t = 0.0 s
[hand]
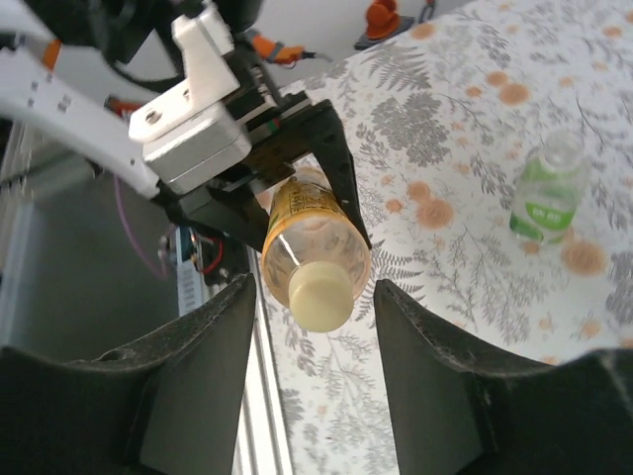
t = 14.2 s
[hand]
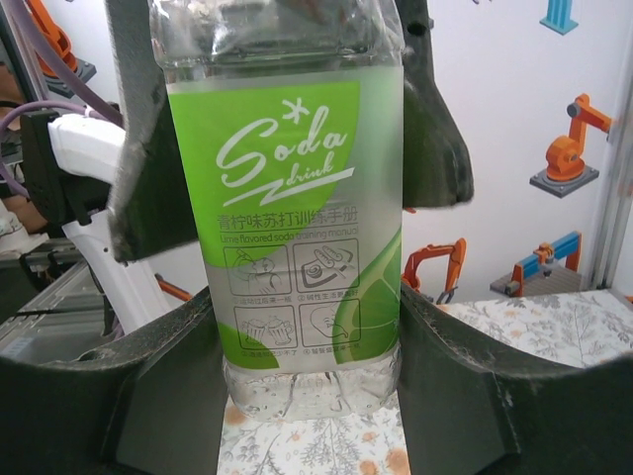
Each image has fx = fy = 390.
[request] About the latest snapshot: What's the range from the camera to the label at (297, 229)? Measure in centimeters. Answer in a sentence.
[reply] The label at (297, 229) lies at roughly 9.1 cm from the camera.
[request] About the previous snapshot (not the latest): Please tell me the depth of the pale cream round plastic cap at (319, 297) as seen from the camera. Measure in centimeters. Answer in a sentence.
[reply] The distance from the camera to the pale cream round plastic cap at (319, 297) is 17.4 cm.
